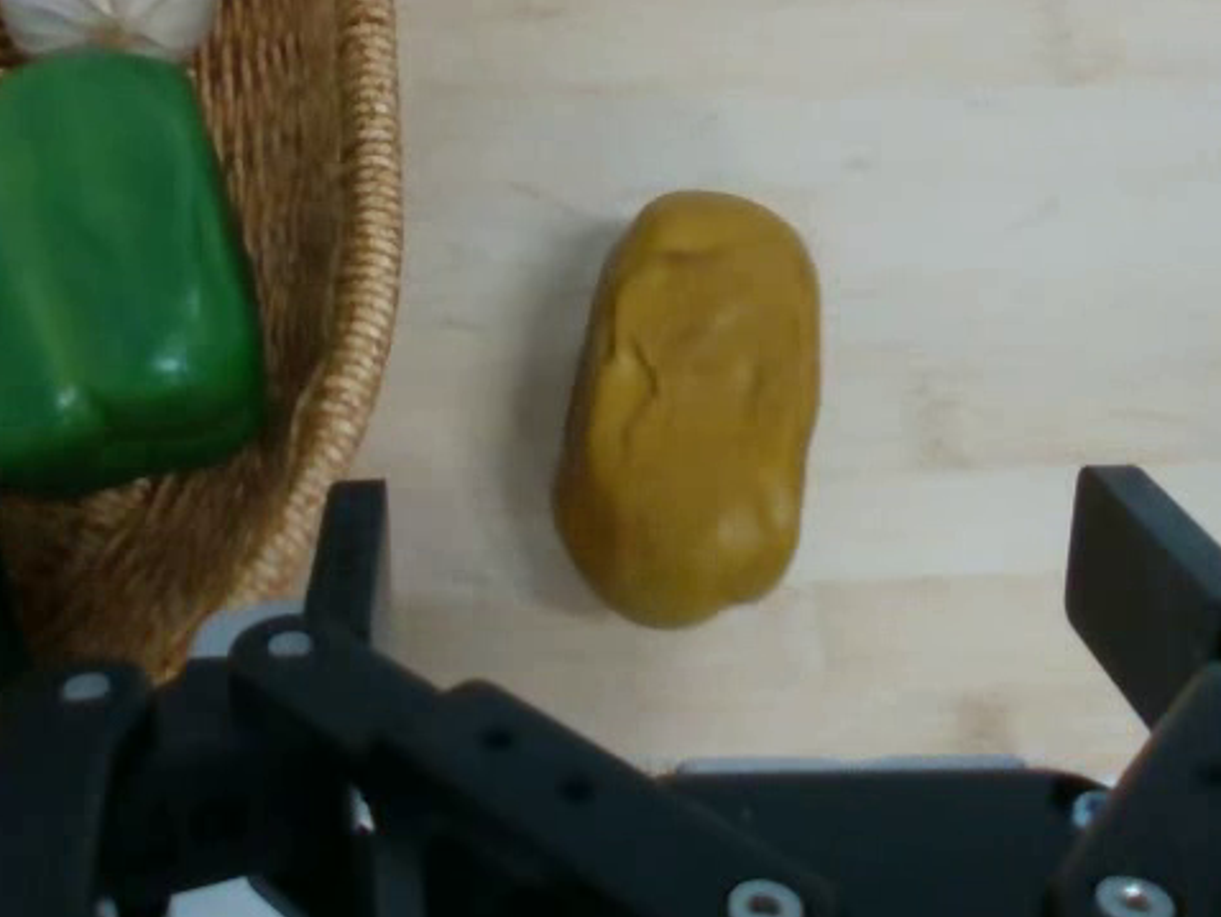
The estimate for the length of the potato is 9.2cm.
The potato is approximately 5.0cm in width.
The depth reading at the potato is 31.0cm.
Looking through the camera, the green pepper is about 29.2cm away.
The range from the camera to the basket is 32.6cm.
